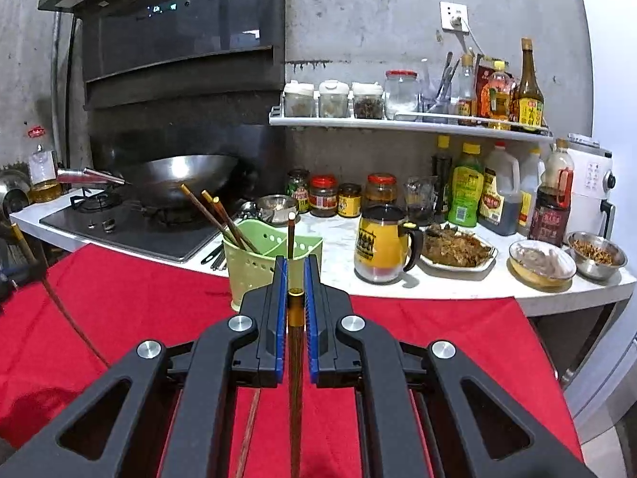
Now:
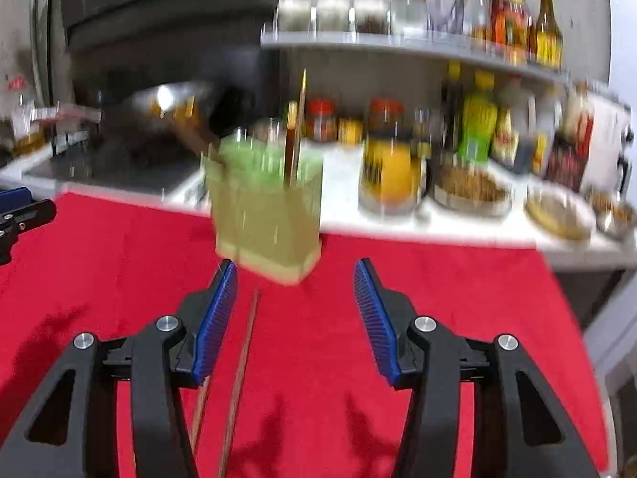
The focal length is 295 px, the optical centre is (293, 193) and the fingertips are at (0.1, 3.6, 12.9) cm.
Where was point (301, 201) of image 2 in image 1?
[303, 272]
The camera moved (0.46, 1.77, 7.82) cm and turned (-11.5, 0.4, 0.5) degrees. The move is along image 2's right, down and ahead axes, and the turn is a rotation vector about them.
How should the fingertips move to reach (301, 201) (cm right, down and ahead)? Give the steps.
Match in image 1: (303, 272)
Lens distortion: too large to triangulate
Estimated depth ≈ 32.3 cm
Right of the camera = (x - centre x) × depth / focal length = (301 - 293) × 32.3 / 295 = 0.9 cm
Down from the camera = (y - centre y) × depth / focal length = (201 - 193) × 32.3 / 295 = 0.9 cm
From the fingertips = (right, down, depth) - fingertips = (0.9, 0.9, 32.3) - (0.1, 3.6, 12.9) = (0.8, -2.7, 19.4) cm
Between the fingers? no
